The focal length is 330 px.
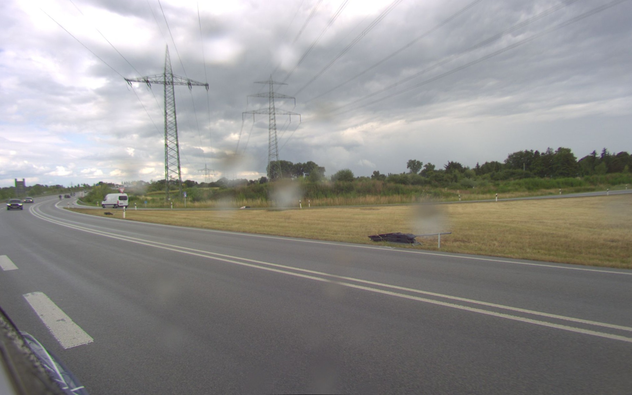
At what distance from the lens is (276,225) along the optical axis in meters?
19.9

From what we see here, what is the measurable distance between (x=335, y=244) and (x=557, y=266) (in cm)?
618

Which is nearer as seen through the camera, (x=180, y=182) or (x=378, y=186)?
(x=378, y=186)

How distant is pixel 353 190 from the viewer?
5915 cm

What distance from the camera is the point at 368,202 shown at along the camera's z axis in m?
54.0

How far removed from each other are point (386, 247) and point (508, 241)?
444 centimetres

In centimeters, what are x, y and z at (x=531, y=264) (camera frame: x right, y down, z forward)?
(487, 146, 724)

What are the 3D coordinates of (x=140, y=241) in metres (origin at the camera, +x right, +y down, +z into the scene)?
(-6.71, 1.71, 12.93)

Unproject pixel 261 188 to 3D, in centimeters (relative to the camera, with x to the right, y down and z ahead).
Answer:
(-921, -135, 6068)

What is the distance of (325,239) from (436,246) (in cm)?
395

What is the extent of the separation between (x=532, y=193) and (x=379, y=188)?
30.2 m

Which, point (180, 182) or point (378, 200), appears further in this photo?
point (180, 182)

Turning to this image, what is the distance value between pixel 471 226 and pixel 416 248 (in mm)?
6943

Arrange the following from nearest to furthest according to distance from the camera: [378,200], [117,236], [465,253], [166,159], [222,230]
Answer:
[465,253]
[117,236]
[222,230]
[378,200]
[166,159]

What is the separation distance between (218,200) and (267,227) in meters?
45.8

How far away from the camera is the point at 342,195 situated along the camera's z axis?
57815mm

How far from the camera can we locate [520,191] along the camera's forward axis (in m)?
67.4

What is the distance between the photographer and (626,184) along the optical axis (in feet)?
262

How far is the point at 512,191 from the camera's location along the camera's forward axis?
6728cm

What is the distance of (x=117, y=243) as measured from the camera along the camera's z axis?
12.3 metres

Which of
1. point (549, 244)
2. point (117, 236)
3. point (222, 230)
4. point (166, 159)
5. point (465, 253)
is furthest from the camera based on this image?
point (166, 159)

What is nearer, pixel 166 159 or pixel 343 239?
pixel 343 239

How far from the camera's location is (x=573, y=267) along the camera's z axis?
6.93 metres
